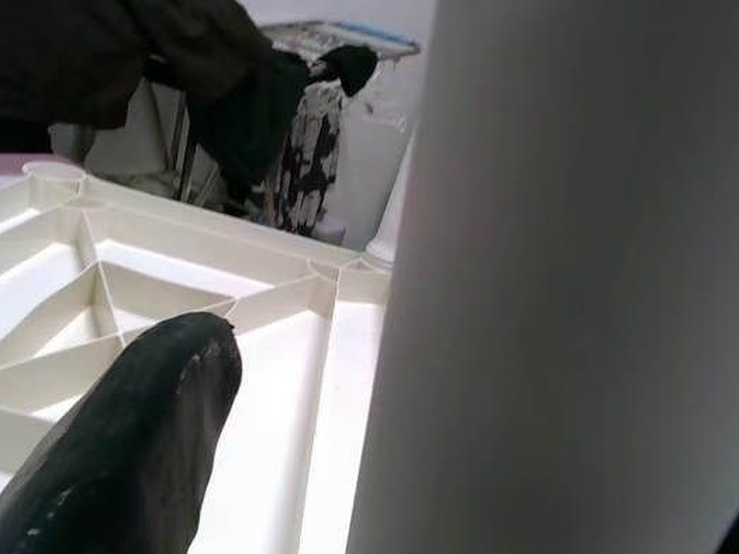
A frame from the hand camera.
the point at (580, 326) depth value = 2.7 in
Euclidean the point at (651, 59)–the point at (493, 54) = 0.6 in
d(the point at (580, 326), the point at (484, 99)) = 1.1 in
